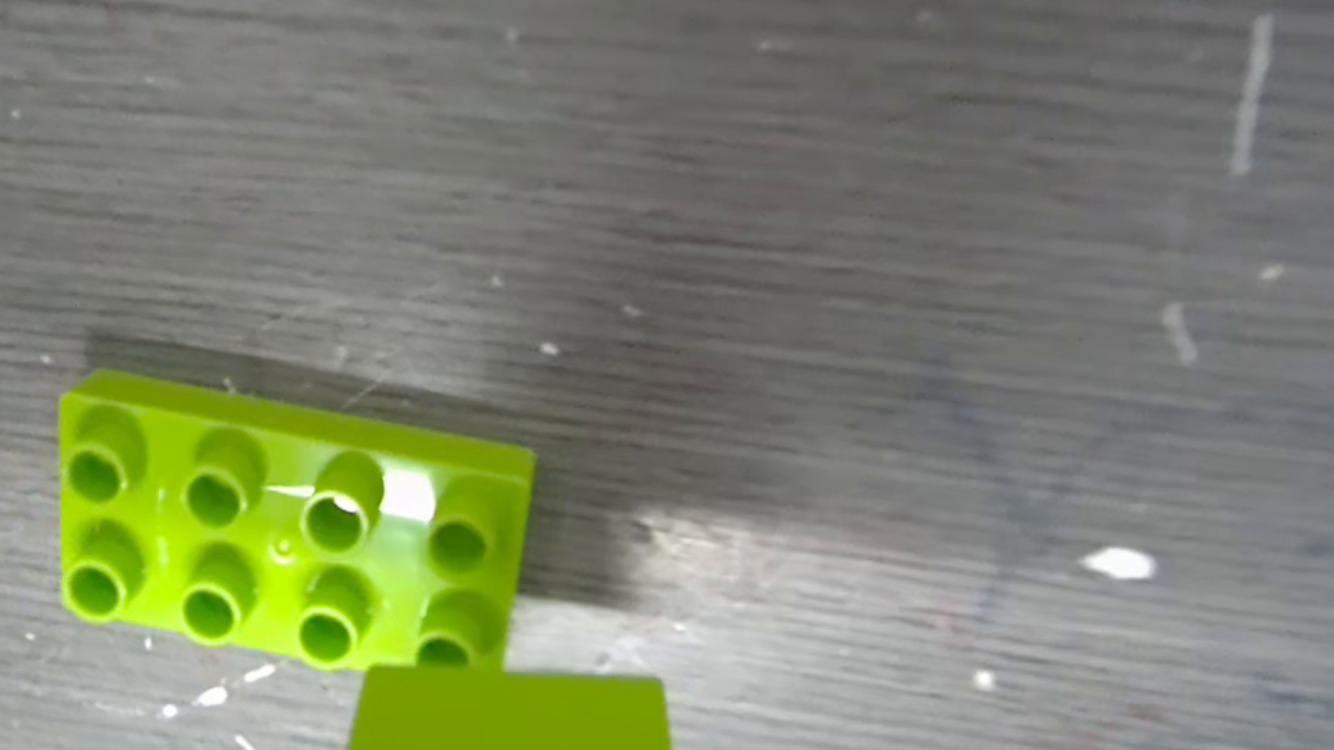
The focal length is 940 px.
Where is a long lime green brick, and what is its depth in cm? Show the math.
Position in the image: (269, 527)
Opposite edges: (61, 490), (518, 574)
Span in the image = √((518 - 61)² + (574 - 490)²) = 465 px
Real span ≈ 5.9 cm
Depth = focal length × real span / span in the image = 940 × 5.9 / 465 = 11.9 cm
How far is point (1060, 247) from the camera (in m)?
0.109
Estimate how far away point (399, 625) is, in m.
0.121
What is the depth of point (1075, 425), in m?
0.115
